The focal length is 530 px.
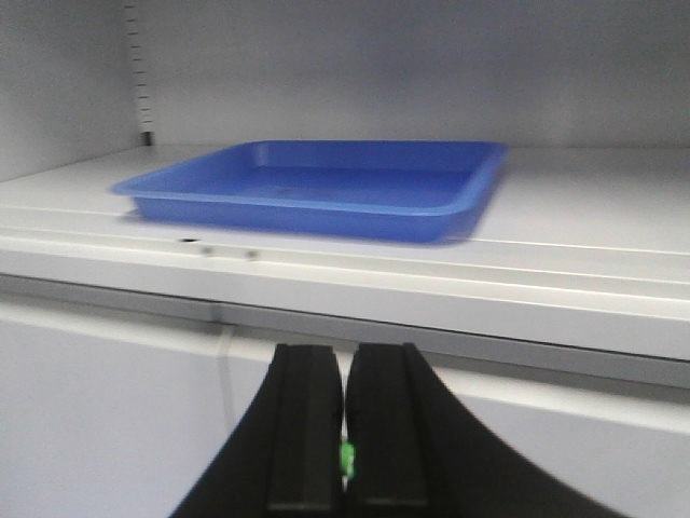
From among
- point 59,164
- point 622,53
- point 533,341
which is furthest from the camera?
point 59,164

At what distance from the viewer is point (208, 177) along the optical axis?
1.953ft

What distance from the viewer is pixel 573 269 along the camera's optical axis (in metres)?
0.33

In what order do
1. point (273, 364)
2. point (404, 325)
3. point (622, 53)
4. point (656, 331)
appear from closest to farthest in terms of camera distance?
point (273, 364)
point (656, 331)
point (404, 325)
point (622, 53)

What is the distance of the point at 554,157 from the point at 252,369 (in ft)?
1.46

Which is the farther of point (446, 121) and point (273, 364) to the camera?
point (446, 121)

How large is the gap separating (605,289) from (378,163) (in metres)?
0.35

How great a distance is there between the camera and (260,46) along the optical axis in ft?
2.62

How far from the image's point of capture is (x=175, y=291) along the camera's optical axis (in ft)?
1.32

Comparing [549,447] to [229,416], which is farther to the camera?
[229,416]

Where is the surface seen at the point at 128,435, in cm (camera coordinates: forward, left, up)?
(46.8, 18.7, -17.1)

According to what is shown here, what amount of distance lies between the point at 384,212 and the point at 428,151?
0.25 metres

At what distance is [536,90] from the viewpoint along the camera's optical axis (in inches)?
26.62

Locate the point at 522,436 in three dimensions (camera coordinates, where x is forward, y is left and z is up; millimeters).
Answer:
(326, -108, -119)

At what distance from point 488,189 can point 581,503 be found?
471 mm

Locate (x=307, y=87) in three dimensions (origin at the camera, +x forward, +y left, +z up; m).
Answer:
(0.790, 0.053, 0.224)

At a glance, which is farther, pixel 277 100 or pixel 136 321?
pixel 277 100

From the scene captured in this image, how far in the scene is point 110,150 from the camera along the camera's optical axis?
85.7 centimetres

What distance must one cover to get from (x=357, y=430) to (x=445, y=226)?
0.974 feet

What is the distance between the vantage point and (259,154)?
674 mm

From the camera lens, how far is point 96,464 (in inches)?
19.67

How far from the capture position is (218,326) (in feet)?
1.32
